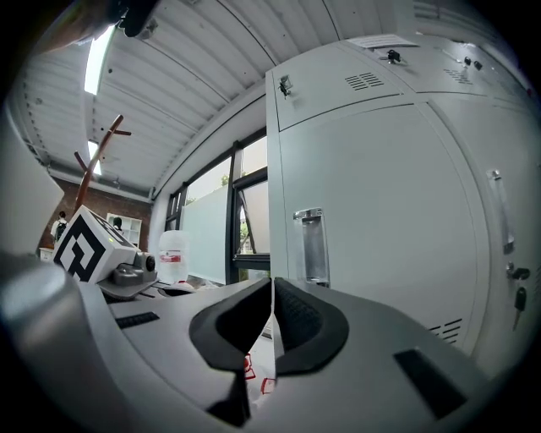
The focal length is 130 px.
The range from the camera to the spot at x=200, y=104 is 1.2 meters.
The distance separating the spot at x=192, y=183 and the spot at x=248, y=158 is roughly 1.6 meters.
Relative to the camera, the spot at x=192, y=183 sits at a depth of 2.3 meters.
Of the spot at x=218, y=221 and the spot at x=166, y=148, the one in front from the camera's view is the spot at x=218, y=221.
